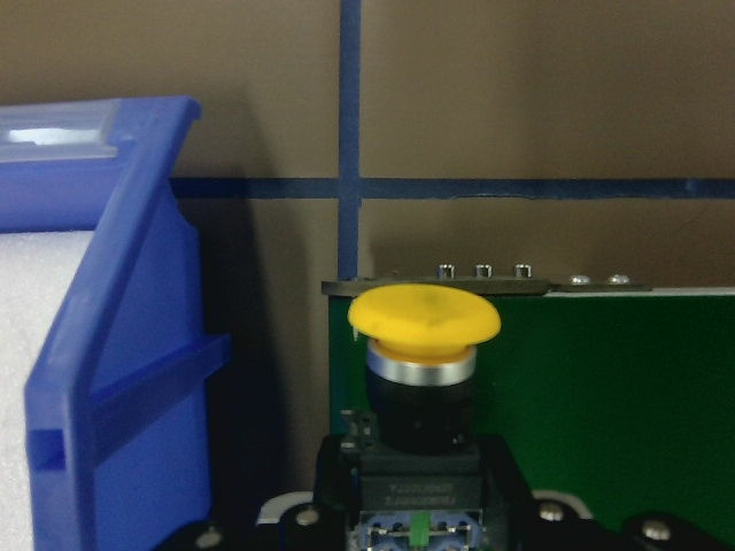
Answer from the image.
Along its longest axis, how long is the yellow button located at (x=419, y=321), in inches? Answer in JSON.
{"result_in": 1.6}
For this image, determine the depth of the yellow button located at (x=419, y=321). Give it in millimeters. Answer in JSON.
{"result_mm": 140}
